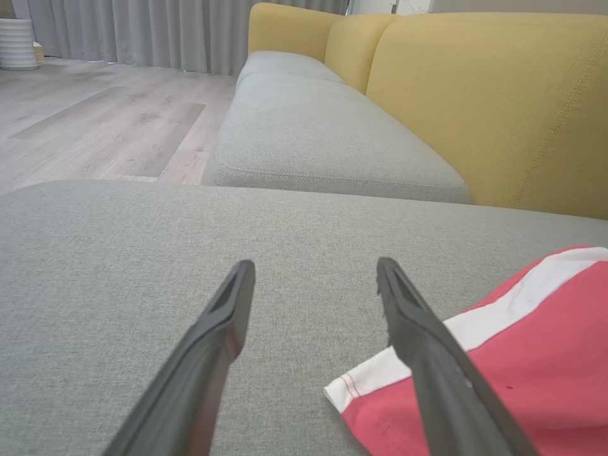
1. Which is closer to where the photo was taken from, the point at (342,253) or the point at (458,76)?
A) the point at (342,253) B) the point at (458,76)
A
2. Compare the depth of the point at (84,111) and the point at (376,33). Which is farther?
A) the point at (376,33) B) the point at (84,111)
B
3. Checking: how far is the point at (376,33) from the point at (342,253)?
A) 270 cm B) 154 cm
B
